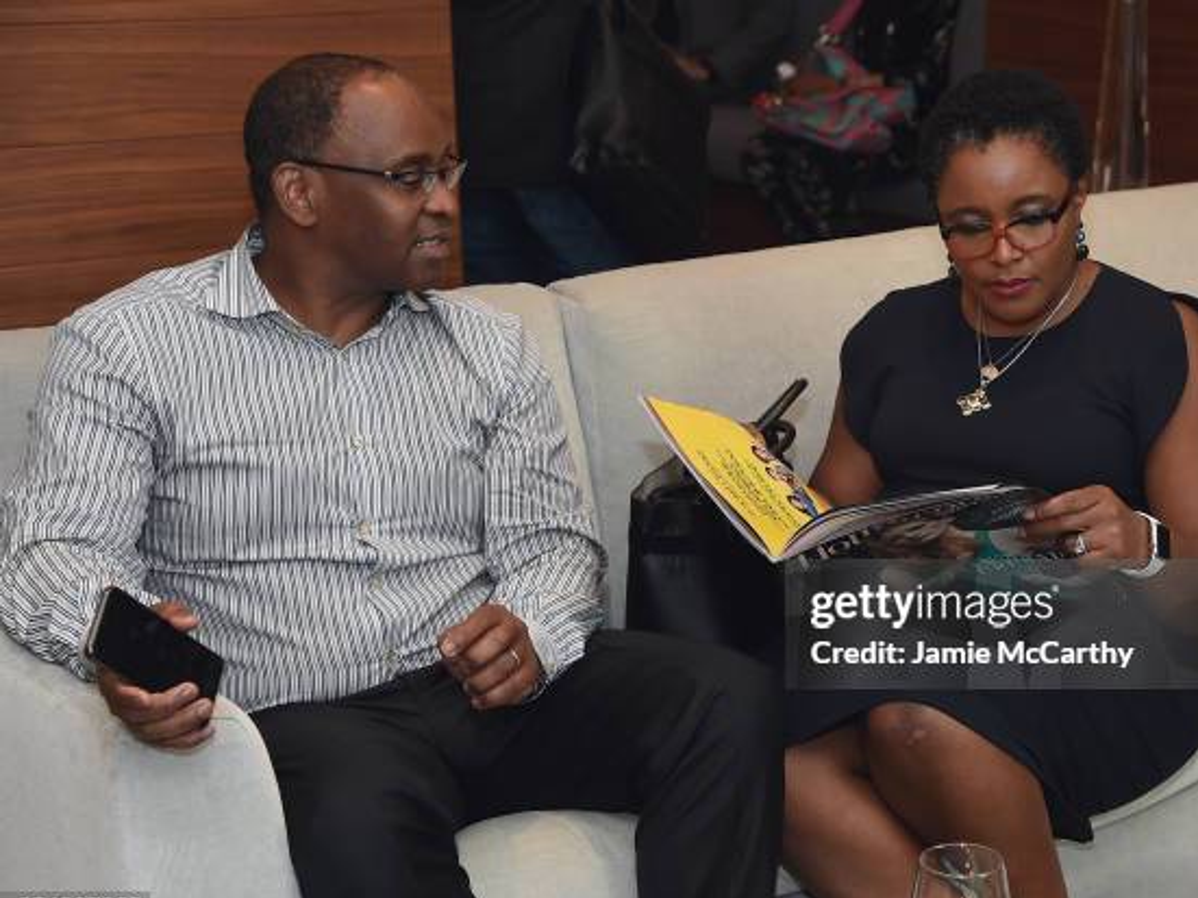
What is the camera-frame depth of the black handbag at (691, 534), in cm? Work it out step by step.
Edge pixels: (799, 377), (773, 665)
Real size parallel to the image plane ≈ 33.8 cm
Size in the image = √((799 − 773)² + (665 − 377)²) = 289 px
Focal length ≈ 1960 px
Depth = focal length × real size ÷ size in the image = 1960 × 33.8 ÷ 289 = 229.2 cm
